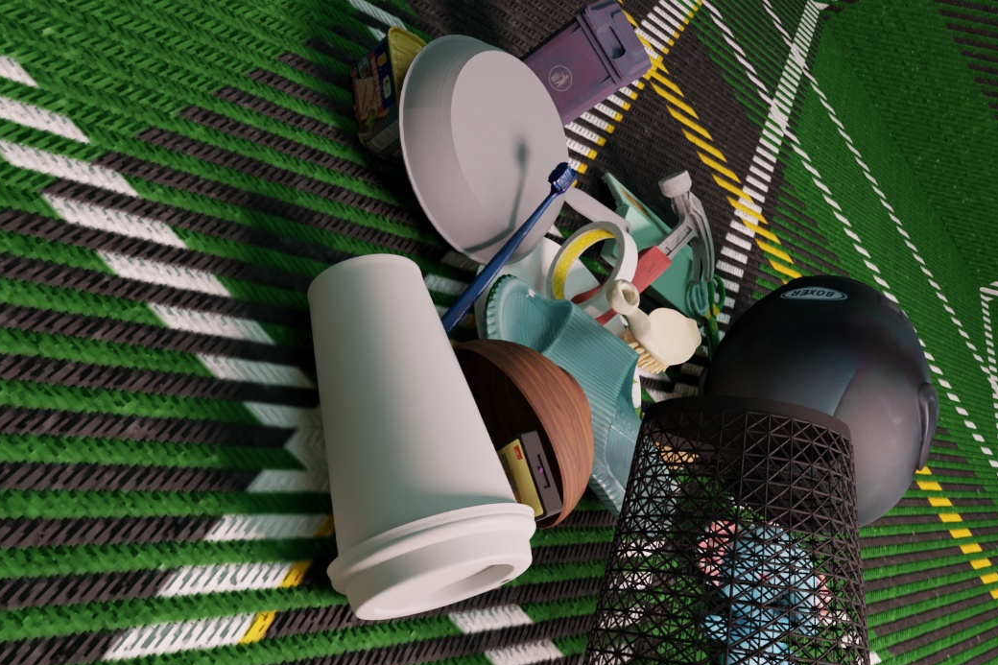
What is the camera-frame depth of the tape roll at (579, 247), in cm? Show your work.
Edge pixels: (615, 223), (575, 304)
Real size across the line of sight: about 8.1 cm
Size in the image = sqrt((615 - 575)^2 + (304 - 223)^2) = 90 px
Focal length: about 880 px
Distance from the camera = focal length * real size / size in the image = 880 * 8.1 / 90 = 79.2 cm
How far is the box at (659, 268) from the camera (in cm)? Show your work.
Edge pixels: (661, 179), (701, 319)
Real size across the line of sight: about 17.4 cm
Size in the image = sqrt((701 - 661)^2 + (319 - 179)^2) = 146 px
Distance from the camera = focal length * real size / size in the image = 880 * 17.4 / 146 = 104.9 cm
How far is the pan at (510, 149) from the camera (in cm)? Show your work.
Edge pixels: (423, 47), (538, 244)
Real size across the line of sight: about 21.4 cm
Size in the image = sqrt((538 - 423)^2 + (244 - 47)^2) = 228 px
Distance from the camera = focal length * real size / size in the image = 880 * 21.4 / 228 = 82.6 cm
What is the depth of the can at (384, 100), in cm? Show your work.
Edge pixels: (397, 26), (369, 150)
Real size across the line of sight: about 10.8 cm
Size in the image = sqrt((397 - 369)^2 + (150 - 26)^2) = 127 px
Distance from the camera = focal length * real size / size in the image = 880 * 10.8 / 127 = 74.8 cm
